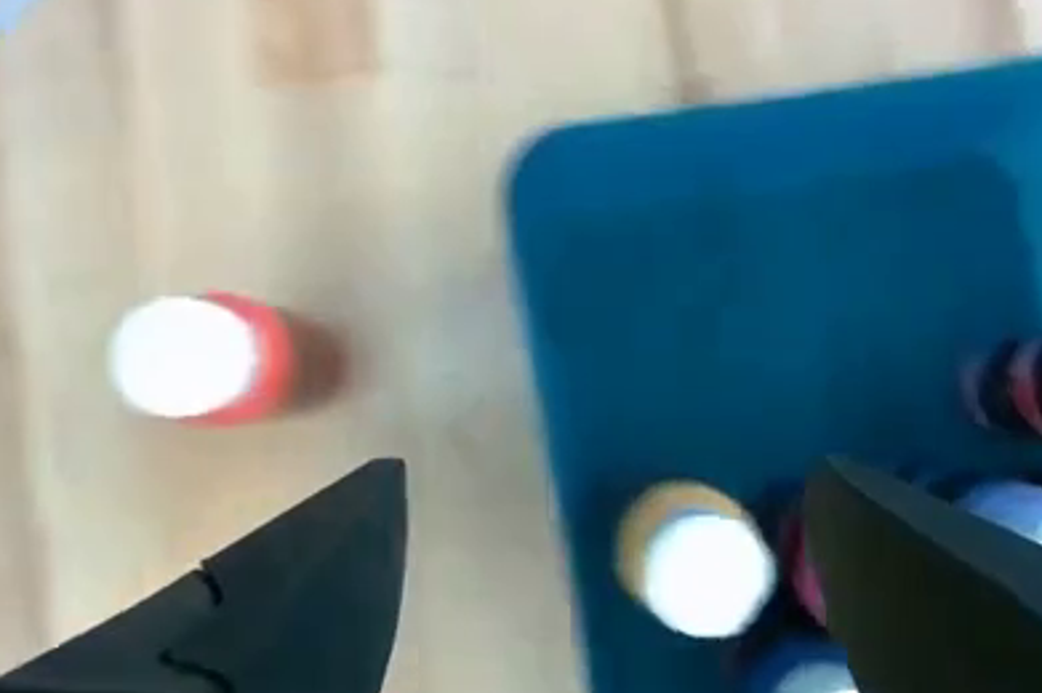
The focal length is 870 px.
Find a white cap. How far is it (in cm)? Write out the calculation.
Location: (185, 347)
Edge pixels: (110, 357), (259, 357)
Apparent size = 259 - 110 = 149 px
Real size ≈ 3.2 cm
Depth = focal length · real size / apparent size = 870 · 3.2 / 149 = 18.7 cm
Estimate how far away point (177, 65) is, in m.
0.295
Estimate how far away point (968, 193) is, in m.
0.291
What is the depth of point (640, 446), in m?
0.291
